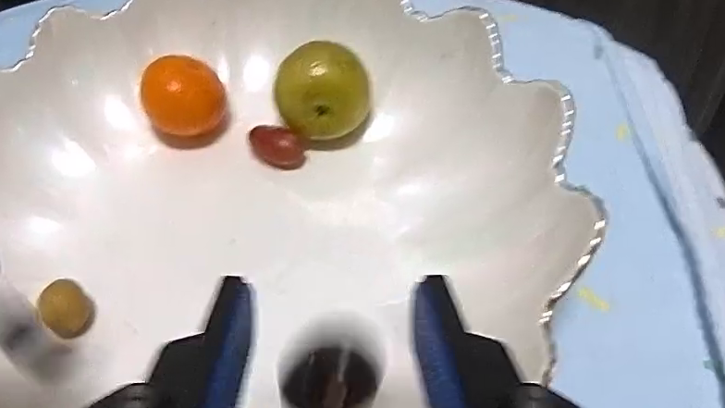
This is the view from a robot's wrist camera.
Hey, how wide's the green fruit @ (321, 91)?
5cm
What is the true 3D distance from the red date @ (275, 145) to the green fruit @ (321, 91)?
3cm
